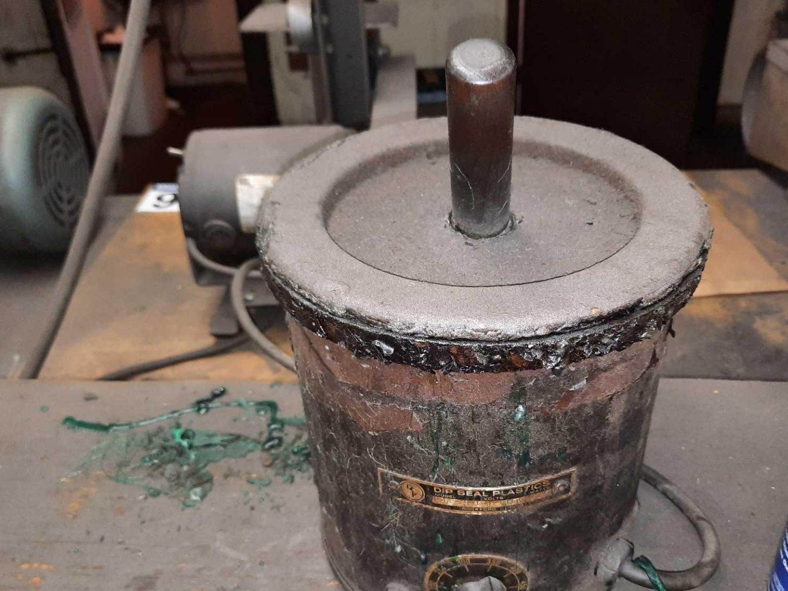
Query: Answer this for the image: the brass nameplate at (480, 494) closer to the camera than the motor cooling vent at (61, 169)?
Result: Yes.
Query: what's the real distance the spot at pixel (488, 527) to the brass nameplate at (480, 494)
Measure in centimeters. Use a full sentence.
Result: Measured point to point, the spot at pixel (488, 527) and the brass nameplate at (480, 494) are 1.9 cm apart.
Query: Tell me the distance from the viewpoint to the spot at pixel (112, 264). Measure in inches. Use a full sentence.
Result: Relative to the camera, the spot at pixel (112, 264) sits at a depth of 31.7 in.
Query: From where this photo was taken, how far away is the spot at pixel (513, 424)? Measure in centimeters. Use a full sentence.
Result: The spot at pixel (513, 424) is at a depth of 34.3 cm.
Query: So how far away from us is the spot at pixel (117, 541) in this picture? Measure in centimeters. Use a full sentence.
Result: The range from the camera to the spot at pixel (117, 541) is 46.4 cm.
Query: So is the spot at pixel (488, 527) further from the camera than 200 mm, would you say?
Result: Yes.
